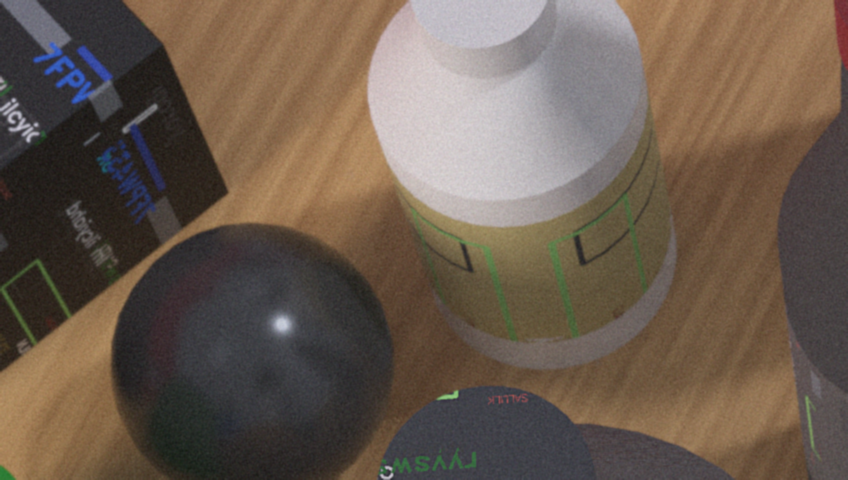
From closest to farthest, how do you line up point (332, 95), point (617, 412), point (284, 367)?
1. point (284, 367)
2. point (617, 412)
3. point (332, 95)

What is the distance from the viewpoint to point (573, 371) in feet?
2.618

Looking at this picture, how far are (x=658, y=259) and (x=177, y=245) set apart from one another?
11.4 centimetres

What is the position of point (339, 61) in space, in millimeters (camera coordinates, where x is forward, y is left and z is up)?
(848, 22, 46)

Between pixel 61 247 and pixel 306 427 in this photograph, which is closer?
pixel 306 427

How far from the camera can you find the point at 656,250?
2.562 ft

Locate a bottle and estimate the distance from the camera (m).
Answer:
(527, 172), 0.718 m

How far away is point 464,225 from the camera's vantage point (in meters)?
0.737

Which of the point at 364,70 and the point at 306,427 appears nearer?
the point at 306,427

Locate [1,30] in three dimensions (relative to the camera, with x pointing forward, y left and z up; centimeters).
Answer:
(77.7, 9.9, 4.9)

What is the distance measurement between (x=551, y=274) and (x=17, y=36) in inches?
5.43

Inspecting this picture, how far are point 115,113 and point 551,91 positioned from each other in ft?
0.388

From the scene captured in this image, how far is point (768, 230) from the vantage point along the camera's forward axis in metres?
0.807

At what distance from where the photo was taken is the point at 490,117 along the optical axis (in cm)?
71.2

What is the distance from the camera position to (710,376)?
792mm

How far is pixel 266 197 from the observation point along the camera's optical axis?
0.833 metres

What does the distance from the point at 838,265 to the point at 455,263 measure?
0.493 ft

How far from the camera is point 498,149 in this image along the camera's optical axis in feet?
2.349
